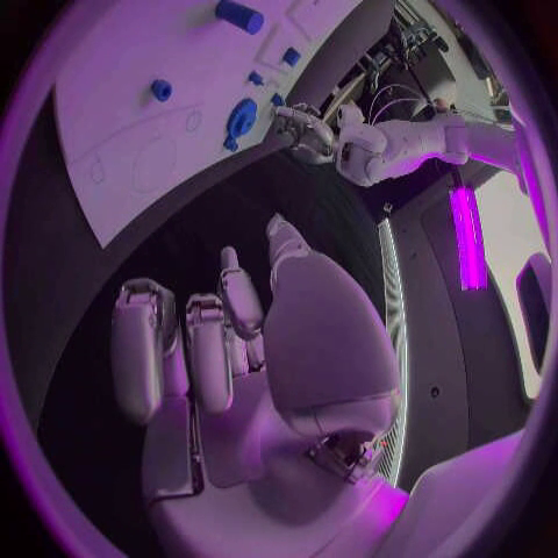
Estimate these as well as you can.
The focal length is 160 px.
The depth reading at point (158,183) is 157 mm.
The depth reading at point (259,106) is 222 mm.
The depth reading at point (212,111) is 147 mm.
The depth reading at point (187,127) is 136 mm.
